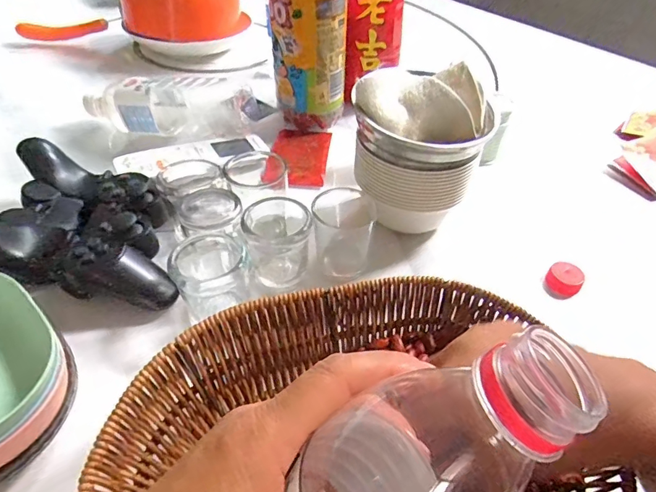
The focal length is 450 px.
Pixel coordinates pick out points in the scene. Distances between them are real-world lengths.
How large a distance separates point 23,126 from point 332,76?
1.329 feet

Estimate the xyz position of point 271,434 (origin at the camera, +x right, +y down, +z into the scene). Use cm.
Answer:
(-1.9, 6.4, 15.3)

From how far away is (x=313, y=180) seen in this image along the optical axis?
20.37 inches

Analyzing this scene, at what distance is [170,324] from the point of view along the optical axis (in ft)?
1.211

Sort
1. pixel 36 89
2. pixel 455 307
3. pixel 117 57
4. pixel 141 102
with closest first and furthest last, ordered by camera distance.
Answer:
pixel 455 307
pixel 141 102
pixel 36 89
pixel 117 57

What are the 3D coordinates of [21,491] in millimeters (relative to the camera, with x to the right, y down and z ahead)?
(-179, 145, 281)

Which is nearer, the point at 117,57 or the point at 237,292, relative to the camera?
the point at 237,292

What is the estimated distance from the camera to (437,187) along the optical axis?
37.8 cm

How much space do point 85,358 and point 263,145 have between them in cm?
30.2

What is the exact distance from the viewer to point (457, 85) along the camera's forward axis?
14.57 inches

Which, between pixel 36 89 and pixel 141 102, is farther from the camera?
pixel 36 89

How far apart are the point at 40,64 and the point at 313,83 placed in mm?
494

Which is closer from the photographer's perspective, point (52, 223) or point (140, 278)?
point (140, 278)

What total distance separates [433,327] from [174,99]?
1.492ft

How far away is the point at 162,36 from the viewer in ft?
2.400

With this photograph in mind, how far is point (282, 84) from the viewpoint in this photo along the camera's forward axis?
1.852 ft

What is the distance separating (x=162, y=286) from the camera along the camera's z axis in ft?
1.219

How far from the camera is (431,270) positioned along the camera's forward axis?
0.899m

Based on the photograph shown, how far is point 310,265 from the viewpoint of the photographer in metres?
0.399

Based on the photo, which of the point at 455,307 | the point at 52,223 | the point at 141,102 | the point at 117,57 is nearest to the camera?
the point at 455,307

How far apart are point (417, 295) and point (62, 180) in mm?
363

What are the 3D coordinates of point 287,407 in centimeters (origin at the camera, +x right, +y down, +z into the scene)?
(-1.4, 5.6, 15.8)

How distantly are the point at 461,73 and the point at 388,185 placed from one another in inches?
4.37
